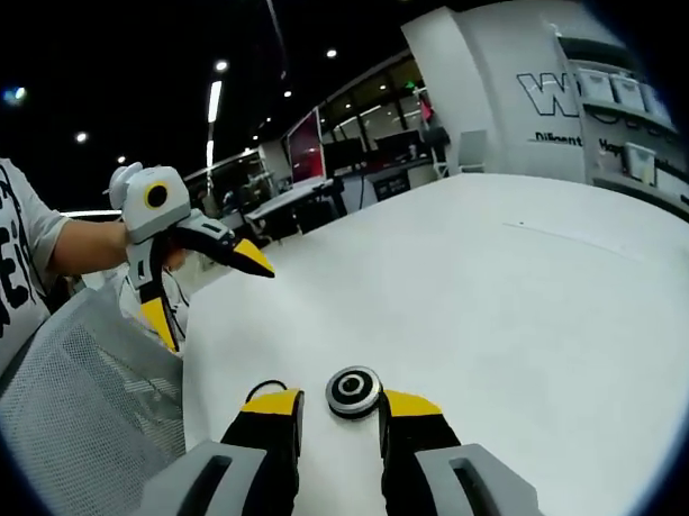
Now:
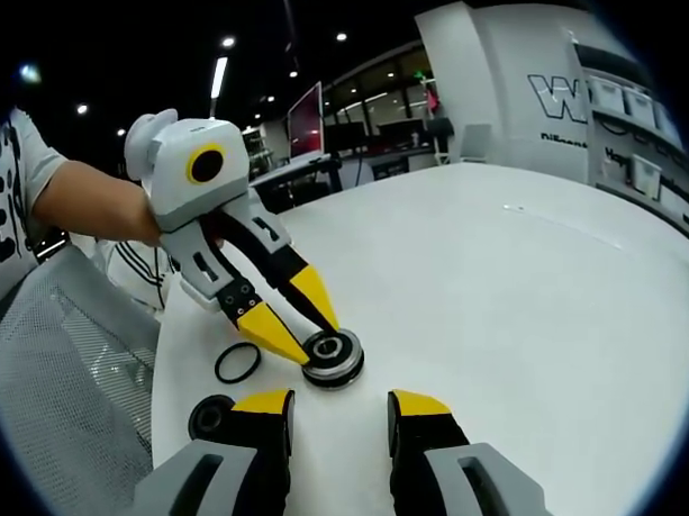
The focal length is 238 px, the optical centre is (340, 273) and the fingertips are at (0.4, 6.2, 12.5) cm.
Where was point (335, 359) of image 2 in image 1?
[357, 396]
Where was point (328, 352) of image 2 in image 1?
[351, 389]
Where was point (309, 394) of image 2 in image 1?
[333, 423]
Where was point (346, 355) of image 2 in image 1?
[367, 393]
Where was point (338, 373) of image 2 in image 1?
[360, 407]
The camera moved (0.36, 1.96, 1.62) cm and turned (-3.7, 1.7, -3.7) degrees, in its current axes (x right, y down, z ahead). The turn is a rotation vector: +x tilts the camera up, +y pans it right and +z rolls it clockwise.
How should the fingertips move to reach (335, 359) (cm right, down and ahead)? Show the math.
Match in image 1: (357, 396)
Lens distortion: too large to triangulate
Estimated depth ≈ 13.9 cm
Right of the camera ≈ -0.3 cm
Down from the camera ≈ 5.2 cm
From the fingertips = (right, down, depth) - fingertips = (-0.3, 5.2, 13.9) - (0.4, 6.2, 12.5) = (-0.7, -1.0, 1.4) cm
Would closing now pinch that exact spot? maybe
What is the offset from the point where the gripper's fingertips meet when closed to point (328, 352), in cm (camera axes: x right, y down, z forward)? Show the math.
Match in image 1: (351, 389)
Lens distortion: too large to triangulate
Estimated depth ≈ 14.5 cm
Right of the camera ≈ -0.7 cm
Down from the camera ≈ 5.0 cm
From the fingertips = (right, down, depth) - fingertips = (-0.7, 5.0, 14.5) - (0.4, 6.2, 12.5) = (-1.1, -1.2, 2.0) cm
Would closing now pinch that exact spot? no
